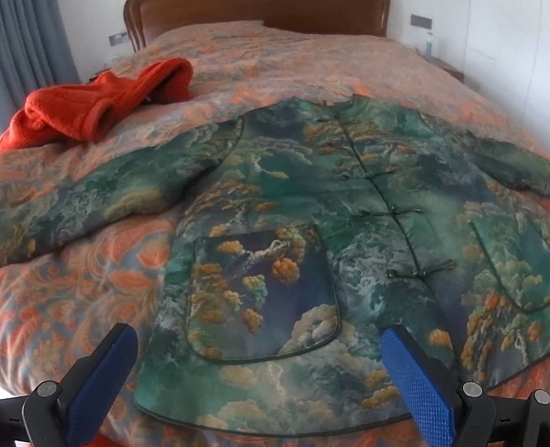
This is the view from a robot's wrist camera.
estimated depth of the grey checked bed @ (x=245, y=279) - Not in view.
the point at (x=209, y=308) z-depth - 242 mm.
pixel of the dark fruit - No dark fruit in this image.
